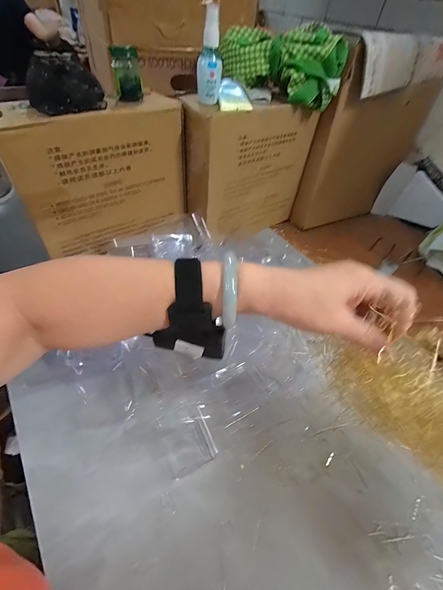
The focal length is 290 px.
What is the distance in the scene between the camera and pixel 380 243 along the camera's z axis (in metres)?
0.706

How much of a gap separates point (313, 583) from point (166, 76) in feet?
2.812

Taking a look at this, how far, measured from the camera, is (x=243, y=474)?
1.169 feet

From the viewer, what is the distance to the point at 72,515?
0.319m

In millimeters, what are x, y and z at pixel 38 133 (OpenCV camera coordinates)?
(-243, -214, 384)

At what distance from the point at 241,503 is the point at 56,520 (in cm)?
20.4

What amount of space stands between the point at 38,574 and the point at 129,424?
170 mm

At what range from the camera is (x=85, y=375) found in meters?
0.427

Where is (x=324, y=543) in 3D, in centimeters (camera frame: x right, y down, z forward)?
(11.2, 27.2, 31.7)

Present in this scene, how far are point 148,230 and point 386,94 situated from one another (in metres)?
0.575

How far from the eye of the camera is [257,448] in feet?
1.244

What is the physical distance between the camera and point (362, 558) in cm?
31.1

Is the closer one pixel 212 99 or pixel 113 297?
pixel 113 297

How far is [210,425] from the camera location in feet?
1.299

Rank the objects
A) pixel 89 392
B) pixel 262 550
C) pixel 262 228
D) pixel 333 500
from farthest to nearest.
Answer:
pixel 262 228 > pixel 89 392 > pixel 333 500 > pixel 262 550

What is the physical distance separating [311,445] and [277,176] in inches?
20.82

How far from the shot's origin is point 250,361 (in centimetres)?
45.4

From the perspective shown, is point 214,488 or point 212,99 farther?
point 212,99

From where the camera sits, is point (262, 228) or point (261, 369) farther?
point (262, 228)

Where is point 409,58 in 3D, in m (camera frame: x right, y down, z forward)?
(0.366, -0.461, 0.565)

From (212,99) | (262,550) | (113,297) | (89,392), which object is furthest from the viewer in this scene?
(212,99)

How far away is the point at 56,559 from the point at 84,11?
3.663 feet

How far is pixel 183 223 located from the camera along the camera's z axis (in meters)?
0.618
